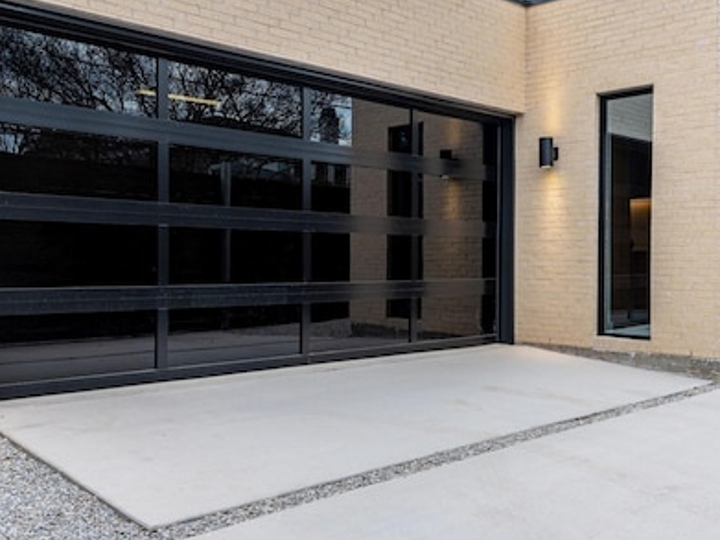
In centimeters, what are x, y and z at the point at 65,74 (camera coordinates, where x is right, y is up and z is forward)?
(-218, 145, 521)

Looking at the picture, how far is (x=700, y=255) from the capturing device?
6.52 metres

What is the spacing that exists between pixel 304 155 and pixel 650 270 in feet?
12.2

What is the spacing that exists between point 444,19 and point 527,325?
11.8 ft

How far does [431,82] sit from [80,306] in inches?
164

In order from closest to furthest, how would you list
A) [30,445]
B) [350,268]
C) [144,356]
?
1. [30,445]
2. [144,356]
3. [350,268]

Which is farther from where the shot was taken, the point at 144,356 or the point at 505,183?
the point at 505,183

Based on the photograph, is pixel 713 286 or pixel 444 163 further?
pixel 444 163

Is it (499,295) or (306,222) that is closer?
(306,222)

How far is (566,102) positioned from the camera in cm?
771

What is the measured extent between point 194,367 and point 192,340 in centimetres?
23

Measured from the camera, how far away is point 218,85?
5997mm

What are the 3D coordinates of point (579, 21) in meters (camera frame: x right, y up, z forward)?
(2.47, 2.80, 7.58)

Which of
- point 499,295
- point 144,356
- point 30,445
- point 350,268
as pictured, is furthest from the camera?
point 499,295

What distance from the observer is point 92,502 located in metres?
3.22

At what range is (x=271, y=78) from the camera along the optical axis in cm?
633

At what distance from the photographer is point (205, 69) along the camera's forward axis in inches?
233

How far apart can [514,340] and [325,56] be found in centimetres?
402

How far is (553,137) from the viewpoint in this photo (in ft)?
25.6

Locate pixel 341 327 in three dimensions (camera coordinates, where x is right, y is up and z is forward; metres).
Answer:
(-0.17, -0.57, 6.88)

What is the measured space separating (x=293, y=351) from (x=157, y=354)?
52.3 inches

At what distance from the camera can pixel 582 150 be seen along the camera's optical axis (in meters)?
7.52

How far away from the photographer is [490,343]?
8212 mm
